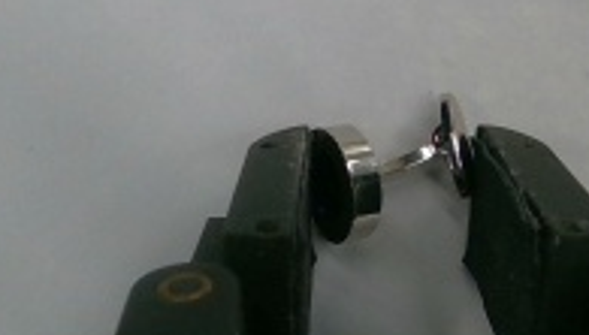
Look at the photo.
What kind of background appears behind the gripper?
The background is a plain, pale grey surface.
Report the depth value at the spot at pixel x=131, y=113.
The picture puts the spot at pixel x=131, y=113 at a depth of 11.8 cm.
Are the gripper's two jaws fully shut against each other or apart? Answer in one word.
Apart
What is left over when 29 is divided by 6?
The remainder is 5, because 6 times 4 is 24.
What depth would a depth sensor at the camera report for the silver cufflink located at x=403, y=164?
Relative to the camera, the silver cufflink located at x=403, y=164 sits at a depth of 10.4 cm.
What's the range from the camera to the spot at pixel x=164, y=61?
The z-distance from the camera to the spot at pixel x=164, y=61 is 11.7 cm.
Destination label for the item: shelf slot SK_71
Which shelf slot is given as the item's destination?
Shelf slot SK_71
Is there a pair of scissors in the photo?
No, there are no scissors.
